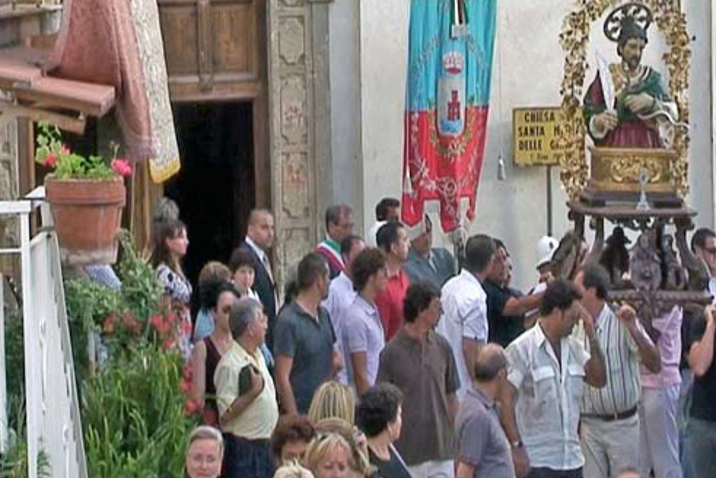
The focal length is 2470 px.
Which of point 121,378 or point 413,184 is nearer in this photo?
point 121,378

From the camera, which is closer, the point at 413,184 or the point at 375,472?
the point at 375,472

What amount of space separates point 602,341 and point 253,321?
2.07 meters

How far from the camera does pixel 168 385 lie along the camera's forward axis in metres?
12.1

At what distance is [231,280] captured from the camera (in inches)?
528

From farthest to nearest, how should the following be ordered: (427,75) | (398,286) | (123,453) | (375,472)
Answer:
1. (427,75)
2. (398,286)
3. (123,453)
4. (375,472)

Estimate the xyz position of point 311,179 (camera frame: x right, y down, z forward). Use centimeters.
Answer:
(-37, -47, 1946)

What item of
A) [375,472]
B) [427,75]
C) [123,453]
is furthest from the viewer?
[427,75]

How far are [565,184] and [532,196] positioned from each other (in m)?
2.32

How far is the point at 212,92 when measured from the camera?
19524mm

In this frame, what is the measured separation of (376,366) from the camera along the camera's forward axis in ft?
44.8

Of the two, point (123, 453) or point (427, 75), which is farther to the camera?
point (427, 75)

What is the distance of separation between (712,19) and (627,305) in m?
6.25

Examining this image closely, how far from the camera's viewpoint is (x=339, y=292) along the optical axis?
13.9 metres

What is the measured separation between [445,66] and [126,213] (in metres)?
2.78

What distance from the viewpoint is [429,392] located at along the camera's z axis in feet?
39.9

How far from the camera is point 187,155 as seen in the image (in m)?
20.8

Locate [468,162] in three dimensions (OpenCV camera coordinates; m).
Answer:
(0.83, -0.58, 18.53)

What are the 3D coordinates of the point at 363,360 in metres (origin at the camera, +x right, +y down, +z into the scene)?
(0.03, 0.67, 13.68)

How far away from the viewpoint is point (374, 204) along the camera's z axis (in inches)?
759

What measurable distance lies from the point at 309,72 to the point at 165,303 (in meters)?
6.40

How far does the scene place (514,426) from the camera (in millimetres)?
12564

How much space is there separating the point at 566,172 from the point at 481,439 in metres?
5.58
